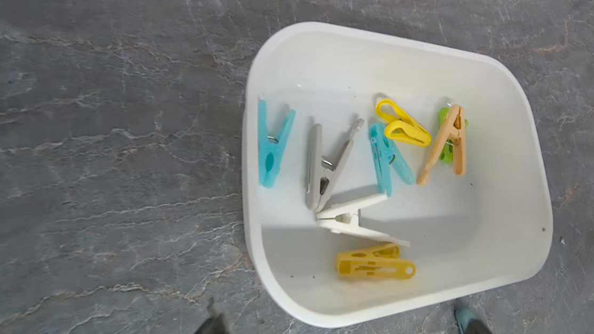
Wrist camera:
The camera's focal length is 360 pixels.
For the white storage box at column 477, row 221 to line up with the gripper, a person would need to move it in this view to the left.
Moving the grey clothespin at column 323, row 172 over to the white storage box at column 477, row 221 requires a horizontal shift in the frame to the right.
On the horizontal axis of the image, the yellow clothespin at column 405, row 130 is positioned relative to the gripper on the right.
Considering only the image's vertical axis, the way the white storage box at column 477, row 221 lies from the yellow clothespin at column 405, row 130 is down.
